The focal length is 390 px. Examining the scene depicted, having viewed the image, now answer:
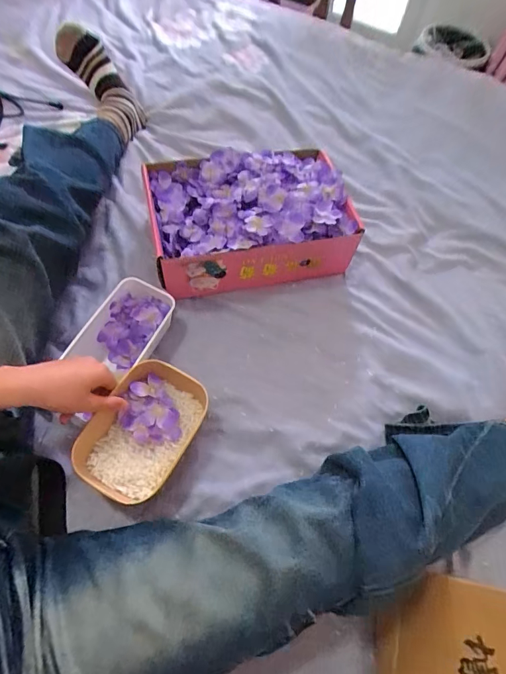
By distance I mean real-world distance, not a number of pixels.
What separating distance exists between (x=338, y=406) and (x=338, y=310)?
0.172 metres

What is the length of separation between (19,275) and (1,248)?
36 mm

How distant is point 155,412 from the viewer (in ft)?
1.707

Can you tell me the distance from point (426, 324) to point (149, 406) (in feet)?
1.514

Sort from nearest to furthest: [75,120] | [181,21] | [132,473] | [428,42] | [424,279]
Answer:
[132,473] < [424,279] < [75,120] < [181,21] < [428,42]

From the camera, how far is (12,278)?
48.4 centimetres

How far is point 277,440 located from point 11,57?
38.90 inches

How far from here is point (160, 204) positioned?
0.642 metres

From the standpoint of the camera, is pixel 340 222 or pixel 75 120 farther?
pixel 75 120

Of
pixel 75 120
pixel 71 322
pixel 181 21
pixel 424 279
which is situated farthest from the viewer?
pixel 181 21

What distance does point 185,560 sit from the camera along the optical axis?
380mm

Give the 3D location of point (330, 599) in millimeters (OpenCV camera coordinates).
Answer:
(67, 228, 342)

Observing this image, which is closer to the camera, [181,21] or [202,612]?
[202,612]

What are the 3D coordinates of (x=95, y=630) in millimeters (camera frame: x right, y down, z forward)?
(-144, 268, 360)

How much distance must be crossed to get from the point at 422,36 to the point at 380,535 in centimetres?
168.6

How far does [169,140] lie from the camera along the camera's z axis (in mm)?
805

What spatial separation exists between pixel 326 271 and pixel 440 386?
0.869ft

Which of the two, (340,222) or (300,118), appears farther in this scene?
(300,118)

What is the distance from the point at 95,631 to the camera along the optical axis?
1.179ft

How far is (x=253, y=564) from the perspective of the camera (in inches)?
14.07

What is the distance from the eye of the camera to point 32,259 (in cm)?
49.8

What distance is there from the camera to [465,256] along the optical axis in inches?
29.04

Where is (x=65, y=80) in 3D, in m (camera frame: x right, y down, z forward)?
(-0.393, -0.538, 0.829)
